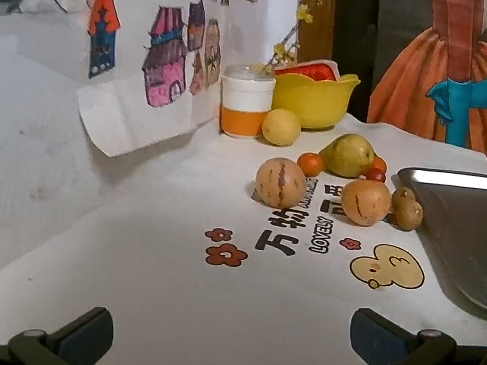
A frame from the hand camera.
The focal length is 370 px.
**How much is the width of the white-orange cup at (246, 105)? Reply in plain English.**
About 7.7 centimetres, judging by the image.

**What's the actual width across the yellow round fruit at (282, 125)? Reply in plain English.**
Around 5.6 centimetres across.

